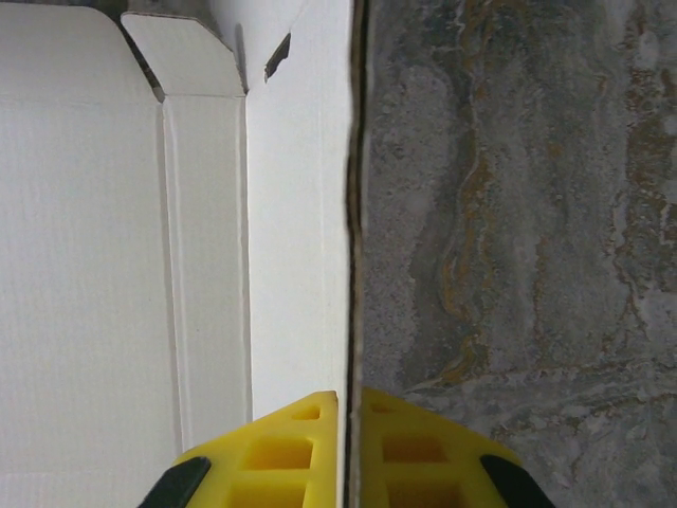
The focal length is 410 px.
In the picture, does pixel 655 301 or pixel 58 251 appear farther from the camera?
pixel 655 301

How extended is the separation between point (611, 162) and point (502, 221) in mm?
65

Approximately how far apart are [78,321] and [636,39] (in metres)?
0.305

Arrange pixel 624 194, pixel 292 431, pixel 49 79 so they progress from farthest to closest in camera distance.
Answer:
pixel 624 194 → pixel 49 79 → pixel 292 431

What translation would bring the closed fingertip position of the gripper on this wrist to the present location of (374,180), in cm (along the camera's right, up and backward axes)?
(1.6, 7.2, -11.0)

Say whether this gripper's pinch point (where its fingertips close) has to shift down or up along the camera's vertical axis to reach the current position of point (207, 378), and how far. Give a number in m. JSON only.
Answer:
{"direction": "down", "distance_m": 0.028}

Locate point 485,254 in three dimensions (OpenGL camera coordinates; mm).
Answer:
(76, 0, -215)

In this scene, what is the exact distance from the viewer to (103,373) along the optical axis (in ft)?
0.668

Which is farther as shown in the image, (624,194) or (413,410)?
(624,194)

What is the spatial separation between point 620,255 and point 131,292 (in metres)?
0.255

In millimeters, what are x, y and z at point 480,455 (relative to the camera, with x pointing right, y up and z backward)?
(22, -31, -63)

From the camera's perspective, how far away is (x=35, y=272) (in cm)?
19.2

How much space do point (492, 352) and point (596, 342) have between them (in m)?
0.061

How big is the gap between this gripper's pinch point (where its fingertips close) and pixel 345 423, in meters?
0.019

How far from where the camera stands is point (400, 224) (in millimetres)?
208

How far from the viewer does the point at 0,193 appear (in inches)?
7.30

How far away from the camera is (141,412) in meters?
0.210

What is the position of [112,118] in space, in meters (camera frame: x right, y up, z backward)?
(-0.104, 0.062, -0.187)

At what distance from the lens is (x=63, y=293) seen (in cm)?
19.5

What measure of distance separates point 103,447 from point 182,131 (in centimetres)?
16.4

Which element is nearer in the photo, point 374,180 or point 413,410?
point 413,410

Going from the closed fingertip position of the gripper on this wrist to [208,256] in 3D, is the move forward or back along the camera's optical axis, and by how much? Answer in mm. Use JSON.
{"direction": "forward", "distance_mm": 108}

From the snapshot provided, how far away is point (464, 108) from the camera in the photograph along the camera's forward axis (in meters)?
0.201

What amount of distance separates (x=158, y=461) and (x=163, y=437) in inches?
0.57

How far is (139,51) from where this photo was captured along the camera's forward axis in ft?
0.600

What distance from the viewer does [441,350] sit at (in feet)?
0.732

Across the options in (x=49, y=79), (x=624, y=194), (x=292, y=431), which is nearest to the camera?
(x=292, y=431)
